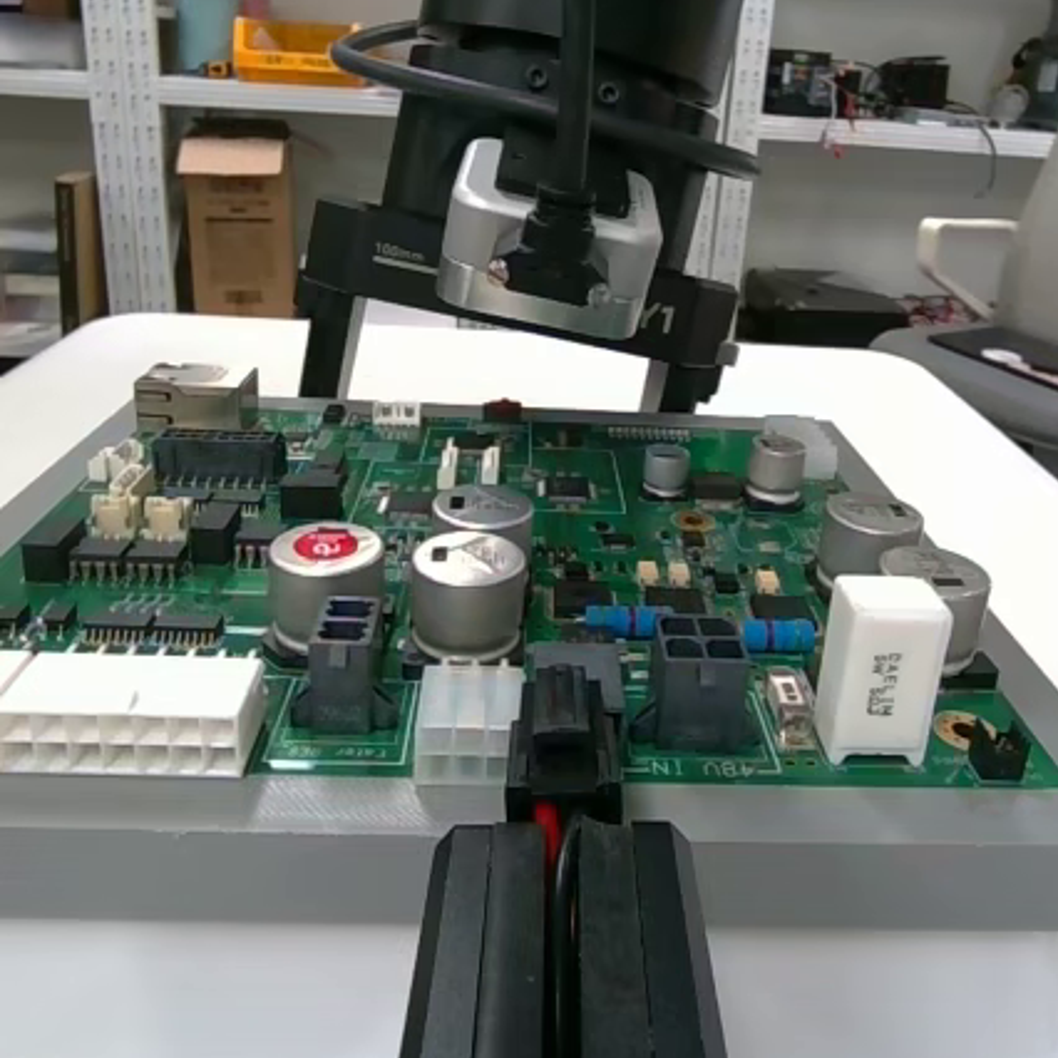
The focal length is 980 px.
**Question:** Can you tell how far the white block component at pixel x=882, y=656 is from the camera, in centimetres? Answer in a sentence.
**Answer:** From the viewpoint of this photo, the white block component at pixel x=882, y=656 is 13.2 centimetres away.

**Question:** Check the length of the white block component at pixel x=882, y=656. I need it in centimetres. Answer in a sentence.
**Answer:** Taking its longest dimension, the white block component at pixel x=882, y=656 measures about 2.4 centimetres.

**Question:** gripper aperture needed for the white block component at pixel x=882, y=656, in centimetres? Answer in a sentence.
**Answer:** Measured across, the white block component at pixel x=882, y=656 comes to 1.5 centimetres.

